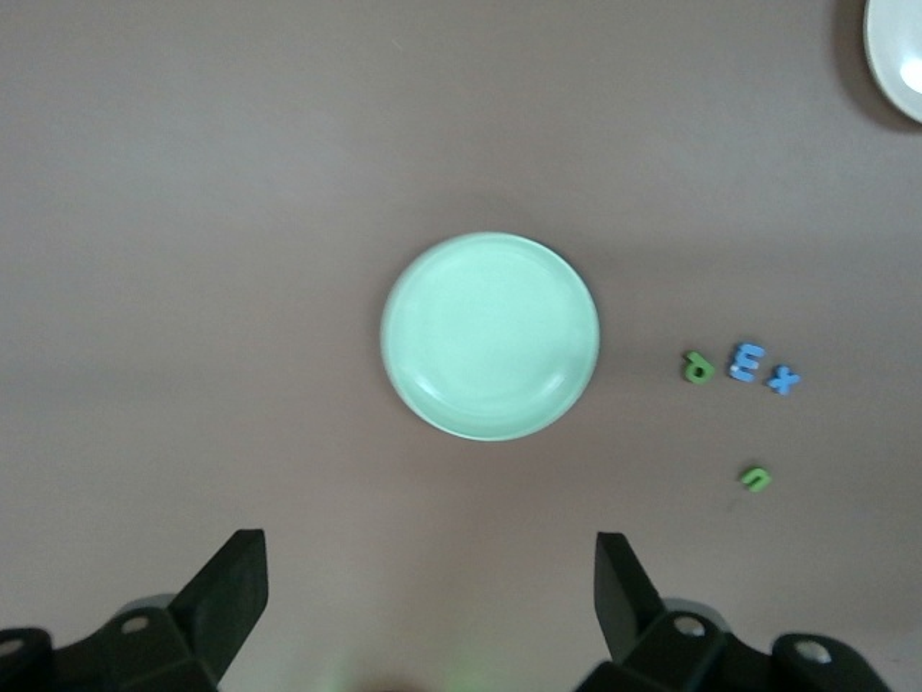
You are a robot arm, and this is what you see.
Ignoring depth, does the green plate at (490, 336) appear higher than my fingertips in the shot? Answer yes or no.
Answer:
yes
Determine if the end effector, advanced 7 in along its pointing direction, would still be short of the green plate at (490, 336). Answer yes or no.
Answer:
yes
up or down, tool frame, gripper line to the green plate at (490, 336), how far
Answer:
up 1.7 in
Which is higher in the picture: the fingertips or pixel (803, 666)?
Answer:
the fingertips
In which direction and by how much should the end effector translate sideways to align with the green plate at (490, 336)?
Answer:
right 1.3 in
